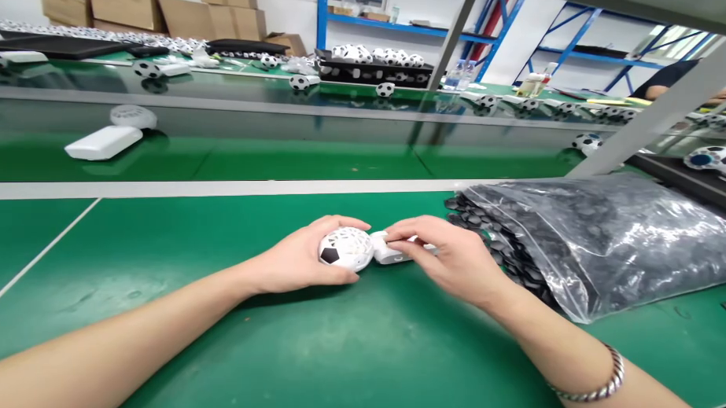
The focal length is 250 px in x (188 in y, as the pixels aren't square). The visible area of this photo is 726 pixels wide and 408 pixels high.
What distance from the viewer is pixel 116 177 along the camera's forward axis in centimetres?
38.9

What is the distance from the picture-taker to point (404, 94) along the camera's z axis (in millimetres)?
1060

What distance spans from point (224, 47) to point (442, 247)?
2.481 meters

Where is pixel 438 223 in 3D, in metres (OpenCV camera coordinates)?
(0.071, 0.023, 0.233)

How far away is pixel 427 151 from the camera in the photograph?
3.387 meters

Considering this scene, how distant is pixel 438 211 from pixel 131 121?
0.572 metres

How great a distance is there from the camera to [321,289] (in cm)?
27.6

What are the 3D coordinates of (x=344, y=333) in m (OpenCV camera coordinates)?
(-0.016, 0.154, 0.243)

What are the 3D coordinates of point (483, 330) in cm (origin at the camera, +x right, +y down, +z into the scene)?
(12.0, 16.5, 26.4)

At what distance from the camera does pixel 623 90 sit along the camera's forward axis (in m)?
3.607

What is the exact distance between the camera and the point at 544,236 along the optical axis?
1.128 ft

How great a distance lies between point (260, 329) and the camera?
0.786 ft

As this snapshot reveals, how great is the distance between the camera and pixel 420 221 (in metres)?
0.233

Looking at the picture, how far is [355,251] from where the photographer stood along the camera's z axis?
252 millimetres
